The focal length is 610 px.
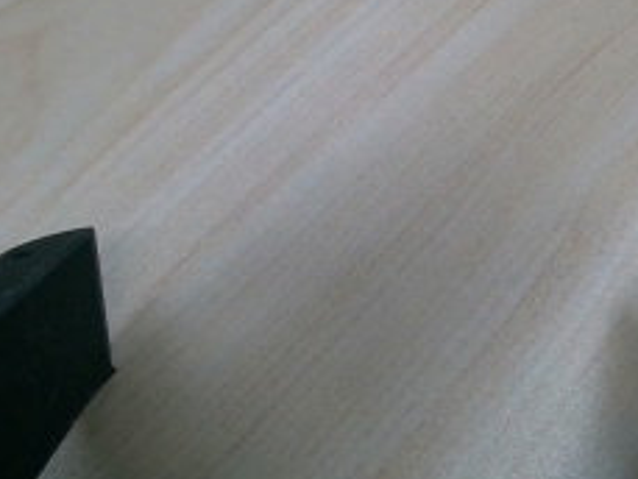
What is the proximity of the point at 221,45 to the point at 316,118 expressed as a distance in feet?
0.09

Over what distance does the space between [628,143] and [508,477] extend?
67 mm

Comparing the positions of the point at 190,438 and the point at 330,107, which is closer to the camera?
the point at 190,438

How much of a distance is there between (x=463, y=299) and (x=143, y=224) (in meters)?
0.06

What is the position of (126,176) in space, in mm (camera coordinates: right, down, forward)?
(-36, -12, 115)

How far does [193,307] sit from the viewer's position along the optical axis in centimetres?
10.4

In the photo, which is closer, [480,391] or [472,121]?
[480,391]

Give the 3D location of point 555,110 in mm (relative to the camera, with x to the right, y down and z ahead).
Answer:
(47, -26, 118)

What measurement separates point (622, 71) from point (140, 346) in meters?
0.11

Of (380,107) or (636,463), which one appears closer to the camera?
(636,463)

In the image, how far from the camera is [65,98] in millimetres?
123

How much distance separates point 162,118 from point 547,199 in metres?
0.08

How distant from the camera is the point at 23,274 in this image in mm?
73

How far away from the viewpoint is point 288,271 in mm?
106

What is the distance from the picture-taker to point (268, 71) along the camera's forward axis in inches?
4.88

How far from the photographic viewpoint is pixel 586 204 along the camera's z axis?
0.358ft

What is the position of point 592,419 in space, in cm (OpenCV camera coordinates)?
(4.3, 2.8, 9.4)

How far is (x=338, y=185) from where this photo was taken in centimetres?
11.3

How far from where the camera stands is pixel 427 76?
0.12 meters

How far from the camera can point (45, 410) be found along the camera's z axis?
0.07 m
